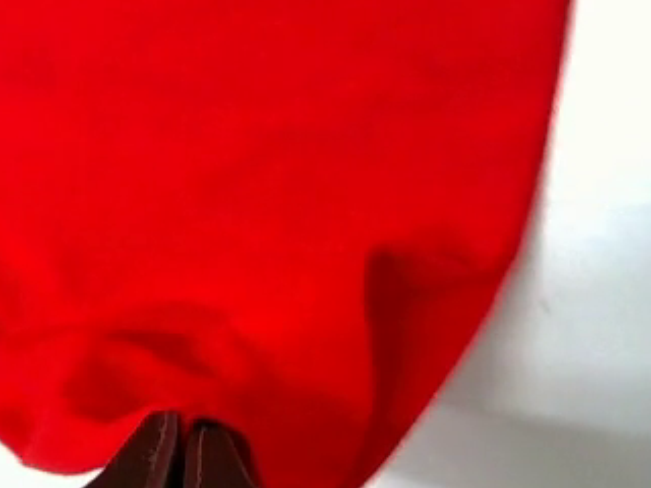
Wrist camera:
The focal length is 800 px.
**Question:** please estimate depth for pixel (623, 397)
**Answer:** 19.1 cm.

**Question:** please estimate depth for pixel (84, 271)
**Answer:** 24.6 cm.

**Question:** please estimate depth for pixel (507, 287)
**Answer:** 19.5 cm.

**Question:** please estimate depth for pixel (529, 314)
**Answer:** 19.5 cm.

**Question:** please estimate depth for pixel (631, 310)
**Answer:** 18.6 cm.

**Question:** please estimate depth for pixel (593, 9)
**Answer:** 17.5 cm.

